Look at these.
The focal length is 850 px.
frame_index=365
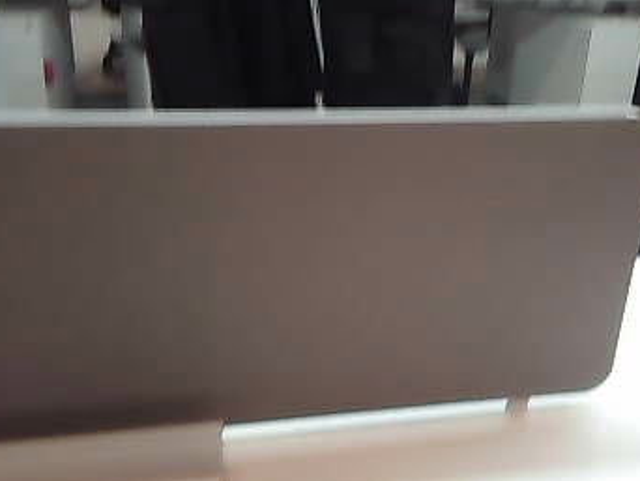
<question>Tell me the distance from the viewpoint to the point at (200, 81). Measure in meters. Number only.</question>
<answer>1.93</answer>
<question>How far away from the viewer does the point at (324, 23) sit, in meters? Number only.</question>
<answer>3.04</answer>
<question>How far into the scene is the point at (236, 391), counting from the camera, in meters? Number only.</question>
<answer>0.84</answer>
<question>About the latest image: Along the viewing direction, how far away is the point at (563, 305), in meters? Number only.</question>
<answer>0.86</answer>
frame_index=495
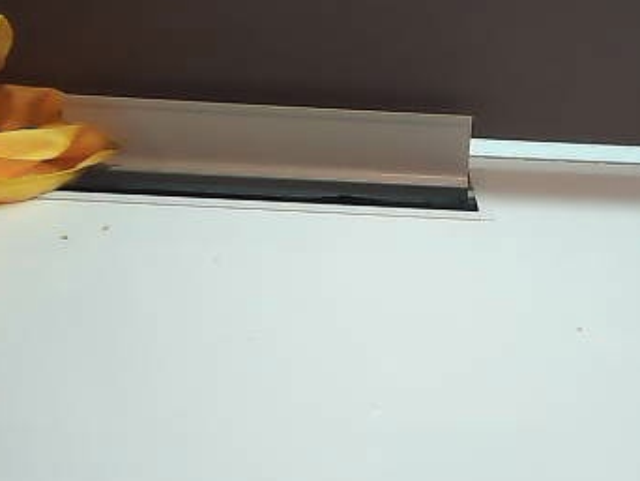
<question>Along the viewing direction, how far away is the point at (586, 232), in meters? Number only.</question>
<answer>0.67</answer>
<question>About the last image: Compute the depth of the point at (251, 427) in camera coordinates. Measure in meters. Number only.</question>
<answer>0.44</answer>
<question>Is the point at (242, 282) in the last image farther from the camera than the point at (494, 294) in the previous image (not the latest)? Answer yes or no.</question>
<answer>No</answer>
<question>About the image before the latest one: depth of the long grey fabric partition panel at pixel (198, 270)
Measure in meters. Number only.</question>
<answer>0.77</answer>
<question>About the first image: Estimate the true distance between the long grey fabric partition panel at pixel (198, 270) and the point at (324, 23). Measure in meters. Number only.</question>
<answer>2.41</answer>
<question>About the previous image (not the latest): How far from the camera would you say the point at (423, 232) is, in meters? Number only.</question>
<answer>0.79</answer>
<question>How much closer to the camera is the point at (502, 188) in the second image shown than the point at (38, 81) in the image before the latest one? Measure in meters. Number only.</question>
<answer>2.62</answer>
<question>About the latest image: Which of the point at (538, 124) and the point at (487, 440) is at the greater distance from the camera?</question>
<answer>point at (538, 124)</answer>
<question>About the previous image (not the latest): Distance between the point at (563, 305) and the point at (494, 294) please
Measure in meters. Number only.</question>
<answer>0.08</answer>
